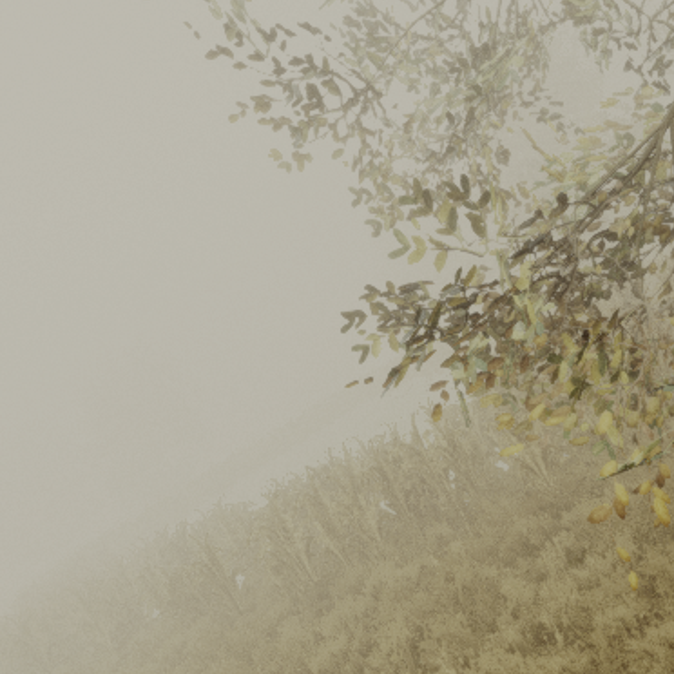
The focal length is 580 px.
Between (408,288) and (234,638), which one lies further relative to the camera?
(234,638)

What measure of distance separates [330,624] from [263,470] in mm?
33092

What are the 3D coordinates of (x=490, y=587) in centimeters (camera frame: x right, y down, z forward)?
(195, 314, 705)

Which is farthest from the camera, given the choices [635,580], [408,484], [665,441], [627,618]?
[408,484]

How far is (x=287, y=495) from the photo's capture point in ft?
41.9

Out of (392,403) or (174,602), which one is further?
(392,403)

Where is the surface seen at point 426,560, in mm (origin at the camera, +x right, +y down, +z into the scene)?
(1359, 3240, 8319)

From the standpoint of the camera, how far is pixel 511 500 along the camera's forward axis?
805cm

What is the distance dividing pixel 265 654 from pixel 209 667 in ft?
5.76

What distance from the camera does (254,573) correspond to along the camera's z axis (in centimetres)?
1269

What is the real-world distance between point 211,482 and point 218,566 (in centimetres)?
2949

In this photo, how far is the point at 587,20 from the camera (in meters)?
6.31

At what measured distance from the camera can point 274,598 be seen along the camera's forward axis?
36.7ft

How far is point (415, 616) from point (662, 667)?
11.4 feet

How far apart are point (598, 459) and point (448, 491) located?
101 inches

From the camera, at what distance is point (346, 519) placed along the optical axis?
9542 mm

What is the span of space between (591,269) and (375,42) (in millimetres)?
3722

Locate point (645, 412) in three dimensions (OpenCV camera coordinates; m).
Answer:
(2.23, 0.54, 3.86)

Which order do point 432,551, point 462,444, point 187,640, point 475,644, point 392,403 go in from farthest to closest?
1. point 392,403
2. point 187,640
3. point 462,444
4. point 432,551
5. point 475,644

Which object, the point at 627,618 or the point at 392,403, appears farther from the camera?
the point at 392,403

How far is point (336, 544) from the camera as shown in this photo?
32.0 feet
